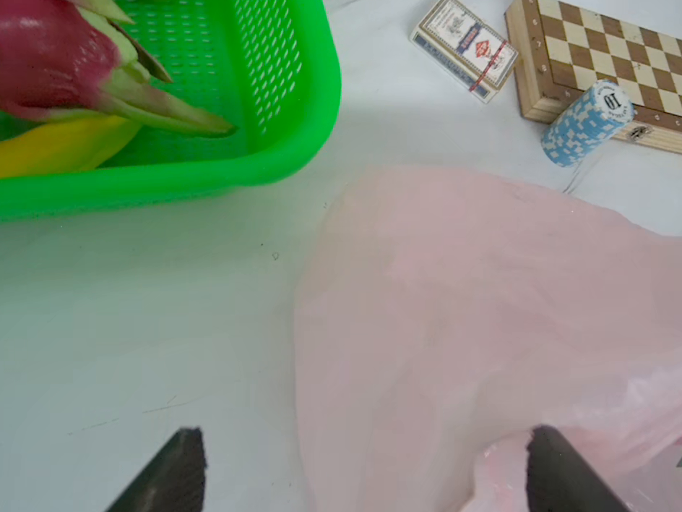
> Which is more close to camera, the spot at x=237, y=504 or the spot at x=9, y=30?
The spot at x=9, y=30 is closest.
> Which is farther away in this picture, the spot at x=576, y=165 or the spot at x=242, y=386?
The spot at x=576, y=165 sits farther back.
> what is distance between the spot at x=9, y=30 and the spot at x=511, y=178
Just about 347 mm.
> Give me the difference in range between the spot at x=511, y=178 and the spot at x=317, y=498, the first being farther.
The spot at x=511, y=178 is farther by 108 mm.
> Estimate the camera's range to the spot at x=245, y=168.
It's about 229 mm away.
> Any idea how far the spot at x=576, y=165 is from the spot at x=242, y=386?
They're about 331 mm apart.
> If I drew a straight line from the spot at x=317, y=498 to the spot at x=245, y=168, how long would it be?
They're about 175 mm apart.
